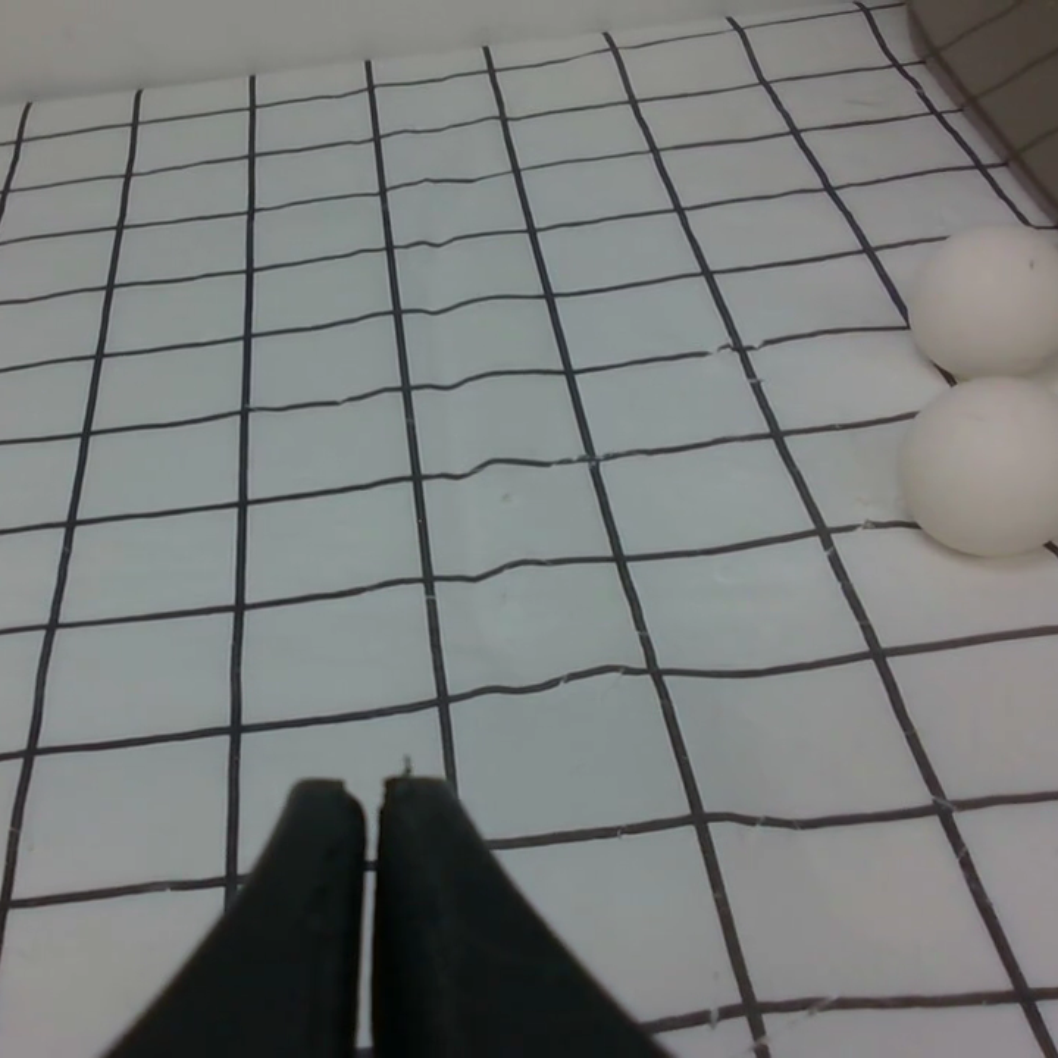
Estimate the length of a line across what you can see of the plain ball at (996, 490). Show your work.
Physical span ≈ 3.8 cm
Endpoints: (996, 378), (996, 556)
Apparent span = 556 - 378 = 178 px
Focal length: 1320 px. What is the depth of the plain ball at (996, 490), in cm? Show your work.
Distance = focal length * physical span / apparent span = 1320 * 3.8 / 178 = 28.2 cm
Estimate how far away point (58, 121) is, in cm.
50.6
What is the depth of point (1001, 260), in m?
0.315
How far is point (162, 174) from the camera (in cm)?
46.8
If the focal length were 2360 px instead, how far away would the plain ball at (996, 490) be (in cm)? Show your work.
Distance = focal length * physical span / apparent span = 2360 * 3.8 / 178 = 50.4 cm
